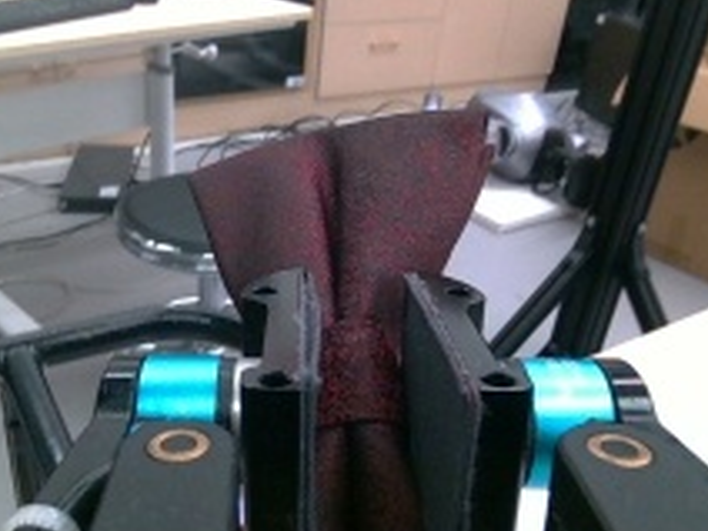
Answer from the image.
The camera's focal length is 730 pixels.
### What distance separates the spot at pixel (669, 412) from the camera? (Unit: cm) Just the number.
45.3

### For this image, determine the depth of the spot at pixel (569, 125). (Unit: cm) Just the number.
258.7

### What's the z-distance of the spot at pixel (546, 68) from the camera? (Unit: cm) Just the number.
360.0

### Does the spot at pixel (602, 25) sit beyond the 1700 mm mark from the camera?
Yes.

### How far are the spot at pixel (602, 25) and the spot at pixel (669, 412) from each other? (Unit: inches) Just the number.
125.0

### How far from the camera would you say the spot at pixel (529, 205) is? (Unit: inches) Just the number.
91.1

